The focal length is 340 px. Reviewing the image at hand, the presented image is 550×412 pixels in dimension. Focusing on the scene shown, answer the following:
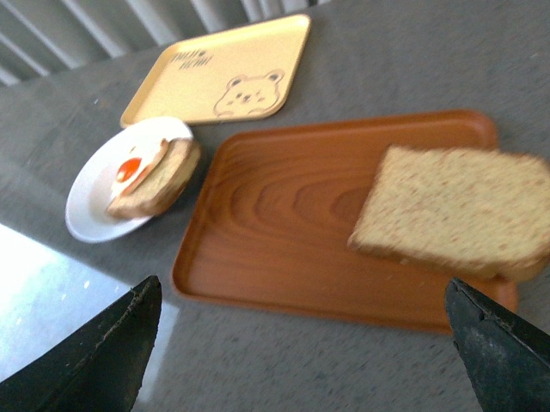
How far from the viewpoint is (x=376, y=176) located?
326 mm

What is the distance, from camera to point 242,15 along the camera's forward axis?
2.106 feet

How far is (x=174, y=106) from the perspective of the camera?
563 mm

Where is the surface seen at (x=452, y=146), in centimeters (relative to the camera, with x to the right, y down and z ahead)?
(17.4, -6.3, 33.4)

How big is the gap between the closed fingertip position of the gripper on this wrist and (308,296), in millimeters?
212

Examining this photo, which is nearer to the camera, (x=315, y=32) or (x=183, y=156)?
(x=183, y=156)

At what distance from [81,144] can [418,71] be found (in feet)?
1.835

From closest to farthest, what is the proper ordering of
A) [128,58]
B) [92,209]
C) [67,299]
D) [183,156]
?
[183,156] → [67,299] → [92,209] → [128,58]

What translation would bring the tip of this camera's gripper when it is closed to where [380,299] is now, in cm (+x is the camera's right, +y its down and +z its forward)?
(7.9, 5.1, 18.1)

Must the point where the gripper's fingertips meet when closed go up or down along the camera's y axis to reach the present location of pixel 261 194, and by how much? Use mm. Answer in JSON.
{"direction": "up", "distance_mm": 40}

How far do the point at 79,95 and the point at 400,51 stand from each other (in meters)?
0.650

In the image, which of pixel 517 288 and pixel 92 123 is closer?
pixel 517 288

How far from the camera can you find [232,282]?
340mm

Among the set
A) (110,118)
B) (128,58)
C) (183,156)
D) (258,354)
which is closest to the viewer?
(258,354)

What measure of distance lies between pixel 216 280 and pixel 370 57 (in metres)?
0.349

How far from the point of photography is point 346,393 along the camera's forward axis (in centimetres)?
25.6

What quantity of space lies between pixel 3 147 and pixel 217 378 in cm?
72.6

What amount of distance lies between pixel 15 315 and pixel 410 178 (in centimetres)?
50.4

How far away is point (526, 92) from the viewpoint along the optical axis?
33.9cm

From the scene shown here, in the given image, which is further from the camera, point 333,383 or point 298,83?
point 298,83

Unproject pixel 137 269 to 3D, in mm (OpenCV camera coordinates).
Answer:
(-159, 68, 396)

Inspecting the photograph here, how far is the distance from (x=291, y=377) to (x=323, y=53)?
0.431m

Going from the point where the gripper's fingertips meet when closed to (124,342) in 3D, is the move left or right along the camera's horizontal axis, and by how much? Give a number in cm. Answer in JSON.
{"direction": "left", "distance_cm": 4.3}

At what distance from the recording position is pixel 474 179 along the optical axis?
279mm

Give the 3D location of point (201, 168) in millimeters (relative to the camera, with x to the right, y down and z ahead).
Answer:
(-97, -55, 450)

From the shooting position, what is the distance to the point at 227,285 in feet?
1.120

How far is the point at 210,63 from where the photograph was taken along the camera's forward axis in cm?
60.3
